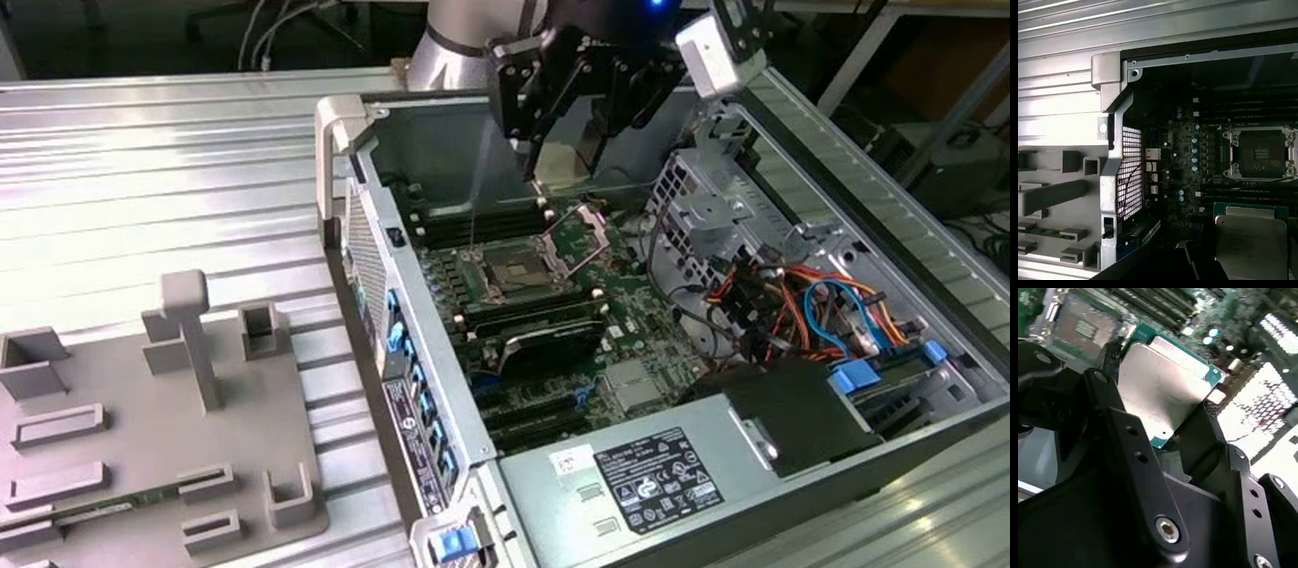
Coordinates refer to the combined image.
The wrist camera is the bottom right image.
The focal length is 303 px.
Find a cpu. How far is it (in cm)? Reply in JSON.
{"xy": [1161, 384], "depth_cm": 14.9}
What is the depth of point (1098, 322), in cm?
30.3
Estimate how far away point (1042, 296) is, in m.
0.290
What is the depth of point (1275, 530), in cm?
11.3
